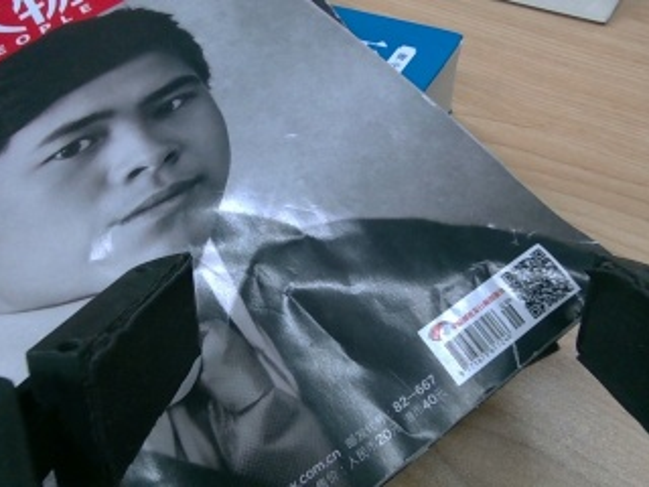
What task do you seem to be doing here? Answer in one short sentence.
I seem to be picking up or moving a magazine on a table.
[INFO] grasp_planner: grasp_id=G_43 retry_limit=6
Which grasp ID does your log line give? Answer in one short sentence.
The log line gives the grasp ID G_43.
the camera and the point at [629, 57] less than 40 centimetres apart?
yes
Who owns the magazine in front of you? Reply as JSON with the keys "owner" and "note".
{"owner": null, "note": "The photo can't show who owns the magazine."}
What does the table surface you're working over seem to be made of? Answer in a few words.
Wood or wood-look laminate.
